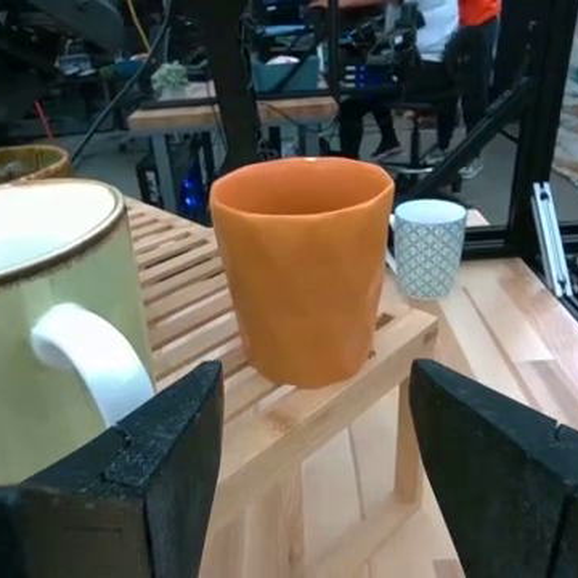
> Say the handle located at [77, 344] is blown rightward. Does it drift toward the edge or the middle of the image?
The middle.
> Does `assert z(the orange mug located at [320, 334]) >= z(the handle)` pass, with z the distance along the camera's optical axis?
Yes.
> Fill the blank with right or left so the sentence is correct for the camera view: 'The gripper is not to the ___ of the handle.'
Left.
